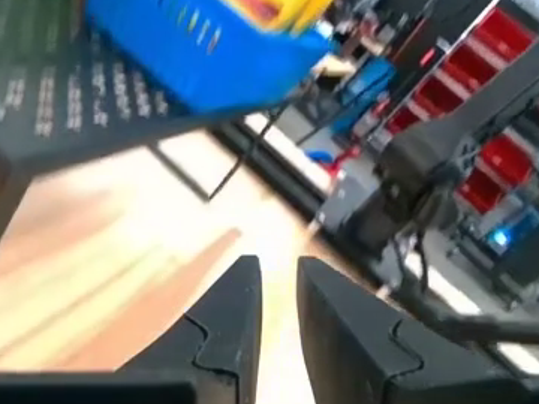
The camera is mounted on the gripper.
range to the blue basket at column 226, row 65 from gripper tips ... 15.1cm.
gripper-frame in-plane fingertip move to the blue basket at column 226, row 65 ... 1.5cm to the left, then 3.6cm up.
